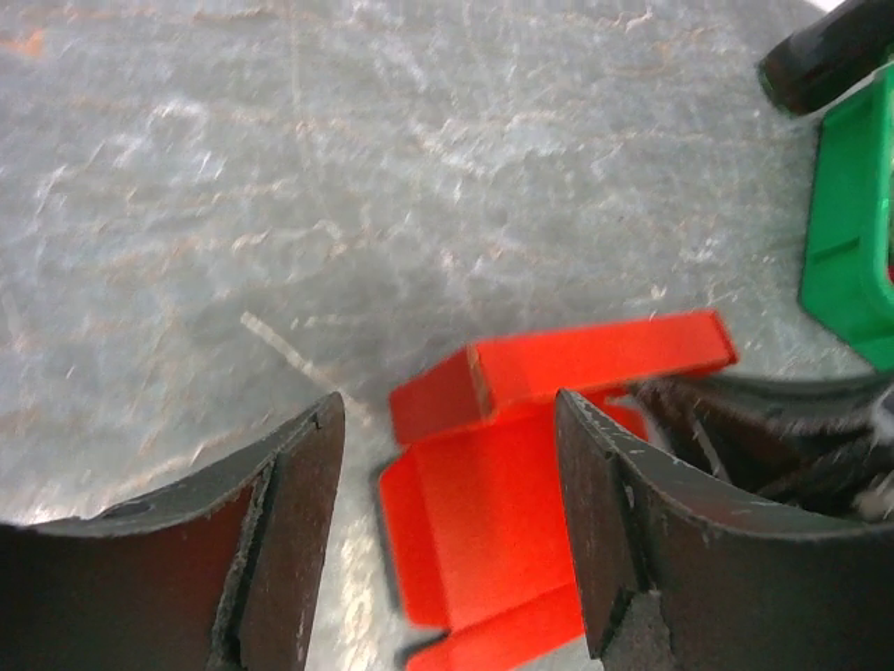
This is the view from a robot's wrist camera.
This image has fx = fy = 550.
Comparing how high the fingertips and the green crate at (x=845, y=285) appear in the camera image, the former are lower.
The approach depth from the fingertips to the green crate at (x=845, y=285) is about 19 cm.
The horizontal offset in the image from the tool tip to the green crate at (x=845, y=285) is 27 cm right.
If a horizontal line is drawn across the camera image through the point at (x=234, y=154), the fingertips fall below it.
